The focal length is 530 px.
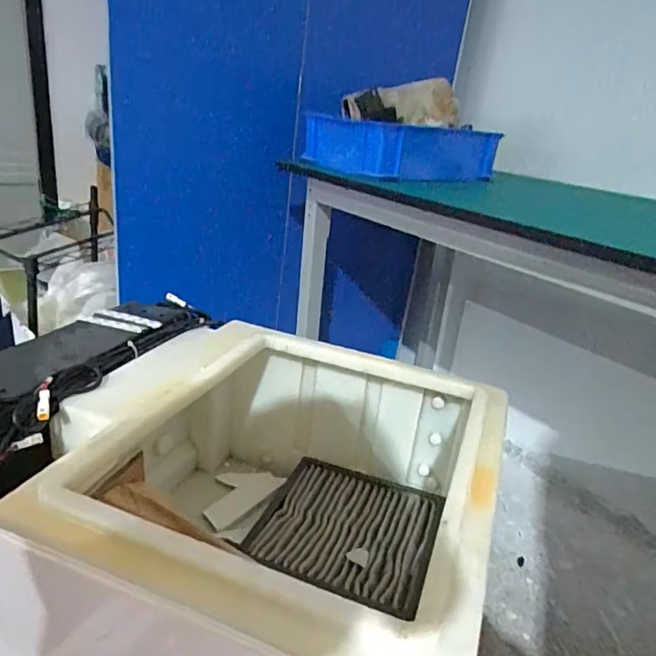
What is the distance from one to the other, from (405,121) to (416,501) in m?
0.69

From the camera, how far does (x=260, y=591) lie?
0.31m

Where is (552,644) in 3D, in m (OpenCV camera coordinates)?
(0.426, 0.600, 1.008)

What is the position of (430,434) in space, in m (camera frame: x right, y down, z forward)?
(0.123, 0.128, 0.638)

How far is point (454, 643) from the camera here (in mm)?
284

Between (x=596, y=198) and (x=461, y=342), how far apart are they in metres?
0.54

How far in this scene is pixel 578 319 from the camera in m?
1.37

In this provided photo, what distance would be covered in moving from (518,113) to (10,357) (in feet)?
3.95

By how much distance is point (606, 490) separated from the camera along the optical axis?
1324mm

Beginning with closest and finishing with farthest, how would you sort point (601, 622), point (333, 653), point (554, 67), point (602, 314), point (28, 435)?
point (333, 653) < point (28, 435) < point (601, 622) < point (554, 67) < point (602, 314)

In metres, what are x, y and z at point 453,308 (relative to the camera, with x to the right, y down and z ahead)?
(0.350, -0.055, 1.489)

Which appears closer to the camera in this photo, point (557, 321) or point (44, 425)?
point (44, 425)

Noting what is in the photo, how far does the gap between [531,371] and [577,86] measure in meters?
0.72

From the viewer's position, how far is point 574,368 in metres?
1.41

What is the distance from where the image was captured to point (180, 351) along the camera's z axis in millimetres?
581

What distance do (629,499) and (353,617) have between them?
49.05 inches

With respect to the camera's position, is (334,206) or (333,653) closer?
(333,653)

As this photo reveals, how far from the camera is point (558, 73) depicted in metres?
1.20

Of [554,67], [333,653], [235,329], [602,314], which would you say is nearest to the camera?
[333,653]

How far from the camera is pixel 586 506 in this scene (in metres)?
1.33

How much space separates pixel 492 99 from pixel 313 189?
49.7cm

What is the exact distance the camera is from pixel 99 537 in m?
0.33
